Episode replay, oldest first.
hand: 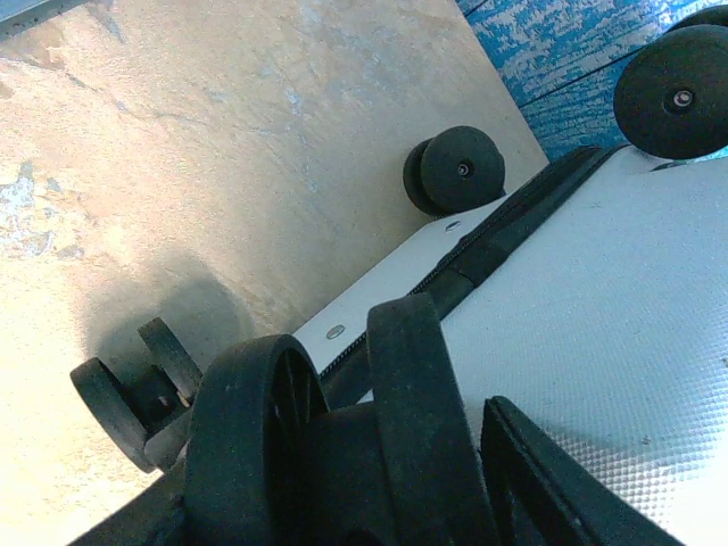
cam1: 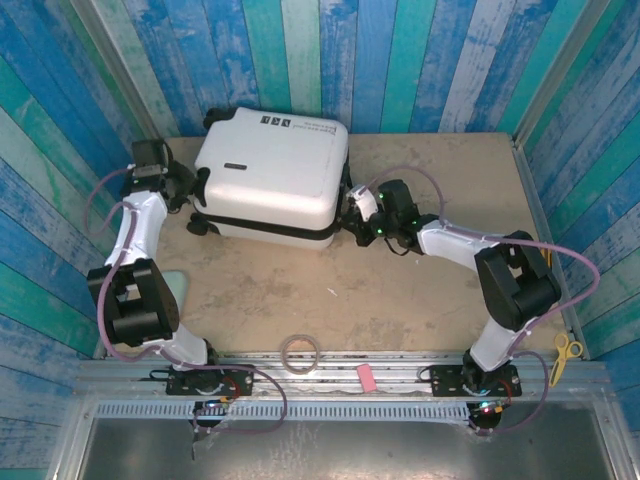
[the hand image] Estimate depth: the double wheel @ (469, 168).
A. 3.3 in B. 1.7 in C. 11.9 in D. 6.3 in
C

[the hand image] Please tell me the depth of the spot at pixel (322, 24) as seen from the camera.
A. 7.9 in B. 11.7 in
B

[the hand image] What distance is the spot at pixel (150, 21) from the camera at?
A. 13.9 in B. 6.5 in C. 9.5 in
C

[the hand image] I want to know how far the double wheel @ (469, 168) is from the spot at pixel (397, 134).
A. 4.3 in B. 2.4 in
B

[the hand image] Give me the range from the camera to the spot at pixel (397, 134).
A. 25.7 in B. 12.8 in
B

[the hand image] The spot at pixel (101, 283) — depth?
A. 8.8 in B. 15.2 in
A

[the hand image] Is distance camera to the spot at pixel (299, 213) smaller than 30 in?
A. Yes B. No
A

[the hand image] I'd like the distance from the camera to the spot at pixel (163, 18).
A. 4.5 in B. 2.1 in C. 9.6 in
C

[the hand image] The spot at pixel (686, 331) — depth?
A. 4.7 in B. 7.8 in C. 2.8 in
A

